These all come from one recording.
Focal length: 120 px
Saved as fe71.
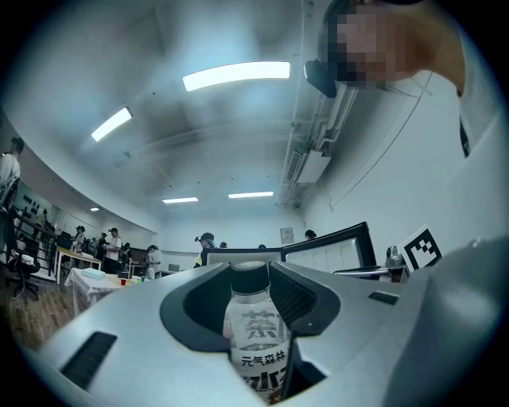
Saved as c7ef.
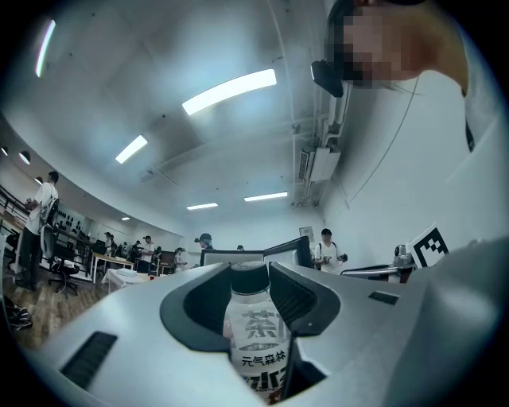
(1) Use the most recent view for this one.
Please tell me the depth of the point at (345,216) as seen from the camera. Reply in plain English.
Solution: The point at (345,216) lies at roughly 2.50 m from the camera.
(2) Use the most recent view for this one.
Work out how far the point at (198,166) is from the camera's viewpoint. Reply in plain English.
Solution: Relative to the camera, the point at (198,166) sits at a depth of 3.09 m.
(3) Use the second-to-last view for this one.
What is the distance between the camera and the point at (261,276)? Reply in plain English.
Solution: Relative to the camera, the point at (261,276) sits at a depth of 0.09 m.
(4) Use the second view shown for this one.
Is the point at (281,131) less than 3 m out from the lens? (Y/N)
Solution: Y
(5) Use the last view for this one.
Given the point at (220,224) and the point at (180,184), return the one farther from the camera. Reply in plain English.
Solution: Of the point at (220,224) and the point at (180,184), the one sitting further away is the point at (220,224).
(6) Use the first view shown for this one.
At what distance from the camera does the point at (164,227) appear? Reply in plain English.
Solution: Measured from the camera, the point at (164,227) is 4.20 m away.
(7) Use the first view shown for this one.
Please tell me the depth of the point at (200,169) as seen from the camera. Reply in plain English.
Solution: The distance from the camera to the point at (200,169) is 3.13 m.
